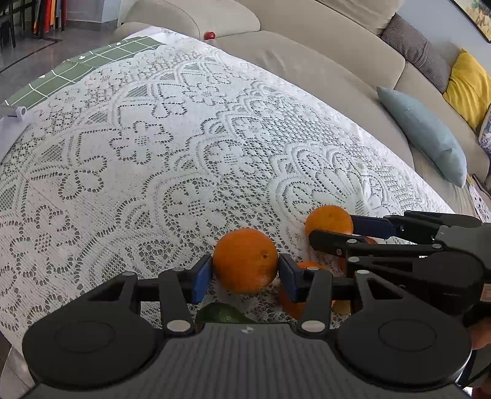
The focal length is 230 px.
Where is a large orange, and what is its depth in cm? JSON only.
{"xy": [244, 255], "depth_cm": 13.5}
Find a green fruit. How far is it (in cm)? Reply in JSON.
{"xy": [215, 312], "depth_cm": 12.4}
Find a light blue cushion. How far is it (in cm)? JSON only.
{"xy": [423, 129], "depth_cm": 55.7}
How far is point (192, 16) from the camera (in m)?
0.496
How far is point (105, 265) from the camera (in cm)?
13.7
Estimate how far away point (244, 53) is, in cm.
49.7
